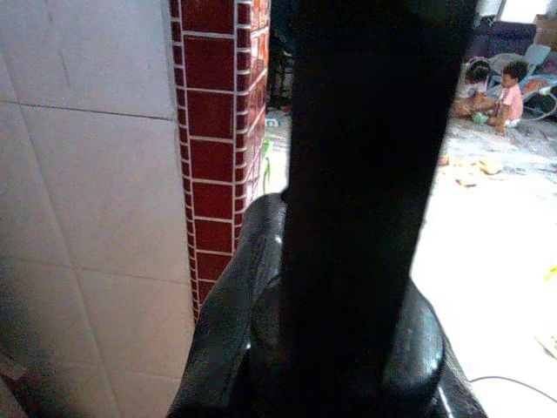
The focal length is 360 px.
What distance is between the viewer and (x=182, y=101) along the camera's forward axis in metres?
0.356

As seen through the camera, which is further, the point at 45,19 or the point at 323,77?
the point at 45,19

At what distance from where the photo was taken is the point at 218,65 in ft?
1.095

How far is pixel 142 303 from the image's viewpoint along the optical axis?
1.729ft

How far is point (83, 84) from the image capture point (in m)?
0.361

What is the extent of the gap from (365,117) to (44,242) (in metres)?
0.558

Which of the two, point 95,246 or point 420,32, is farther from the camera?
point 95,246

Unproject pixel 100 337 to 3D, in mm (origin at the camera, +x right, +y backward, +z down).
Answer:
(-303, -585, 214)

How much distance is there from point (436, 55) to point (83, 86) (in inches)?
15.85

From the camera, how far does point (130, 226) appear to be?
45.3cm

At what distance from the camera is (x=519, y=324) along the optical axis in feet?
3.639

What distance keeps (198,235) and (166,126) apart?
140 millimetres

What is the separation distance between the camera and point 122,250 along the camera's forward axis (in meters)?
0.477

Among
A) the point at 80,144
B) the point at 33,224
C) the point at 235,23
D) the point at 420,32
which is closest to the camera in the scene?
the point at 420,32

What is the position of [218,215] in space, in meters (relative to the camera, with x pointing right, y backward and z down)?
(-0.076, -0.422, 0.008)

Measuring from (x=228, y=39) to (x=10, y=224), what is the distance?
39.5cm

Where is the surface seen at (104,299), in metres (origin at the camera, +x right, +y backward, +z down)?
(-0.271, -0.534, 0.137)

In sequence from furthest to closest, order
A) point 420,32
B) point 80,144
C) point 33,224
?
point 33,224, point 80,144, point 420,32

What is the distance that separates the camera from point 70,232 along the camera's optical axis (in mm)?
472

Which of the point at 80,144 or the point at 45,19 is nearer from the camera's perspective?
the point at 45,19

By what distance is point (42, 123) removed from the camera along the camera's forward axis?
39.0 centimetres

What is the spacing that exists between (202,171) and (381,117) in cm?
36.3

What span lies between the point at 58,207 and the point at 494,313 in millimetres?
1245
